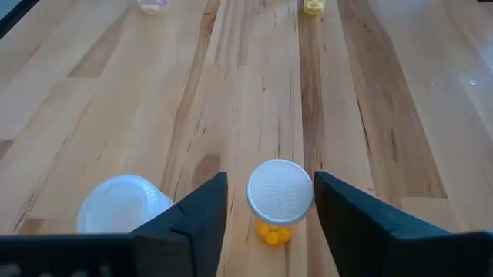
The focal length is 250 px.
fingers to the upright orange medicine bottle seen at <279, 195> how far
~0.6 inches.
